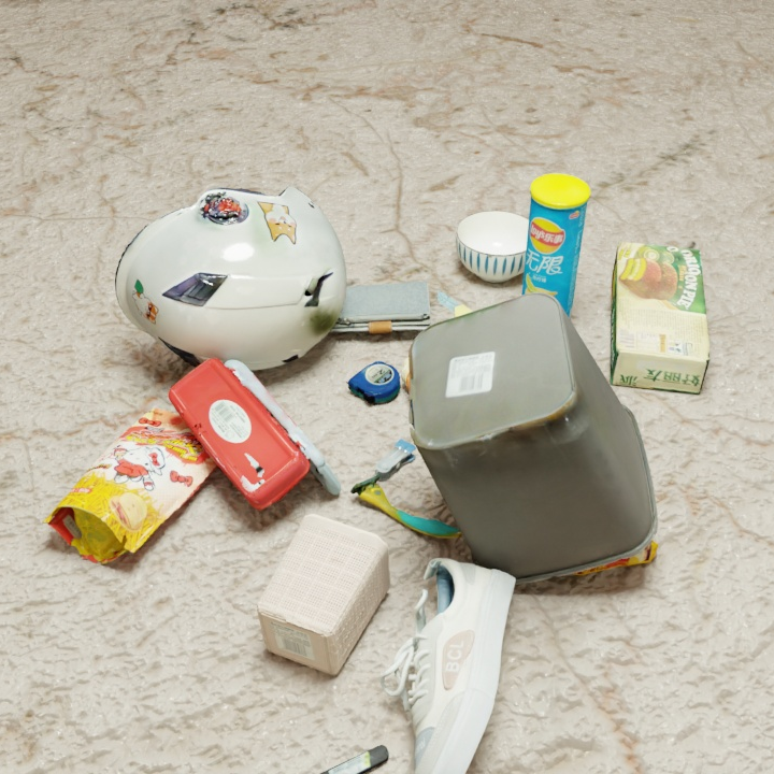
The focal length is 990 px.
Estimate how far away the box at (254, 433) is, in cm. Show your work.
Opposite edges: (217, 358), (334, 496)
True size across the line of sight ~ 19.9 cm
Size in pixels = sqrt((334 - 217)**2 + (496 - 358)**2) = 181 px
Depth = focal length * true size / size in pixels = 990 * 19.9 / 181 = 108.8 cm
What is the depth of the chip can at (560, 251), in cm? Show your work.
Opposite edges: (563, 173), (543, 294)
True size across the line of sight ~ 15.3 cm
Size in pixels = sqrt((563 - 543)**2 + (294 - 173)**2) = 123 px
Depth = focal length * true size / size in pixels = 990 * 15.3 / 123 = 123.1 cm
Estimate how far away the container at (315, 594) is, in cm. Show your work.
Opposite edges: (358, 527), (289, 659)
True size across the line of sight ~ 14.0 cm
Size in pixels = sqrt((358 - 289)**2 + (659 - 527)**2) = 149 px
Depth = focal length * true size / size in pixels = 990 * 14.0 / 149 = 93.0 cm
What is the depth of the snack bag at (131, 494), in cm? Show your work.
Opposite edges: (71, 545), (189, 428)
True size across the line of sight ~ 17.8 cm
Size in pixels = sqrt((189 - 71)**2 + (545 - 428)**2) = 166 px
Depth = focal length * true size / size in pixels = 990 * 17.8 / 166 = 106.2 cm
